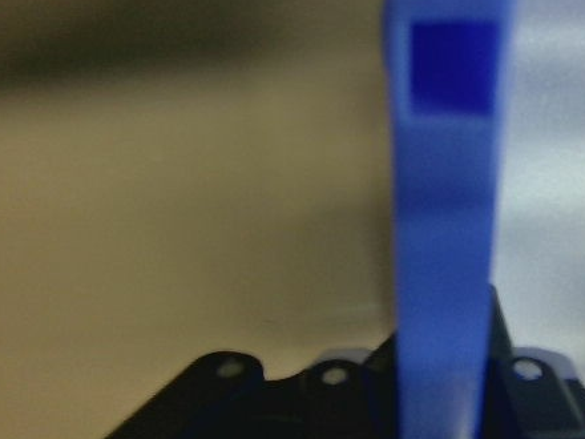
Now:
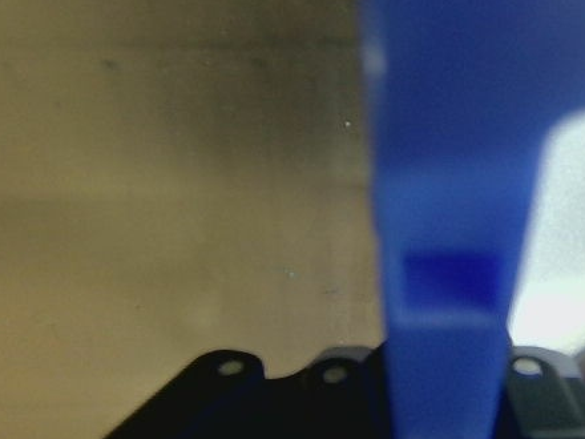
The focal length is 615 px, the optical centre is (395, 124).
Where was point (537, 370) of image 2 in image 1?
on the gripper
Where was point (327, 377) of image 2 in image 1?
on the gripper
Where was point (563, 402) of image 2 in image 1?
on the gripper
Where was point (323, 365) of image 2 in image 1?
on the gripper
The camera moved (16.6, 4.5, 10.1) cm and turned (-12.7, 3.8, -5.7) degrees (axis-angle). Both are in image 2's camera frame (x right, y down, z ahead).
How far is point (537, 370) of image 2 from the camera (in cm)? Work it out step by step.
Same point in image 1: it moves with the camera, so can't triangulate
Depth ≈ 11.4 cm
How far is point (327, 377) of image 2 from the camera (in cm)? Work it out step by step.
Same point in image 1: it moves with the camera, so can't triangulate
Depth ≈ 11.1 cm
